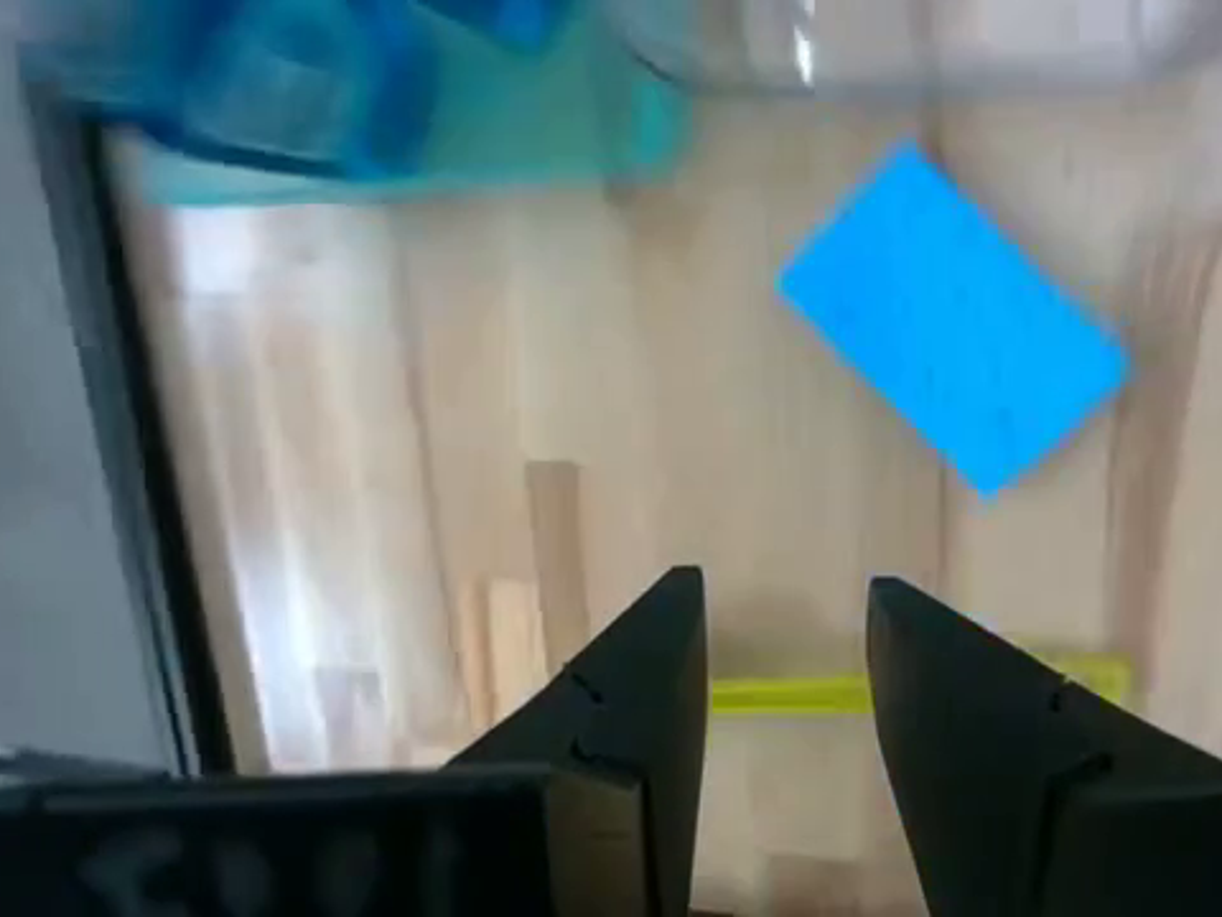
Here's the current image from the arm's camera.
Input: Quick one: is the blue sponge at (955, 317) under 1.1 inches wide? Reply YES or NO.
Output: NO
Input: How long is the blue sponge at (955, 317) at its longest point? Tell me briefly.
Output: About 4 inches.
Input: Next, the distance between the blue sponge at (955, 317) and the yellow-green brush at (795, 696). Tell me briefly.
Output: Around 6 inches.
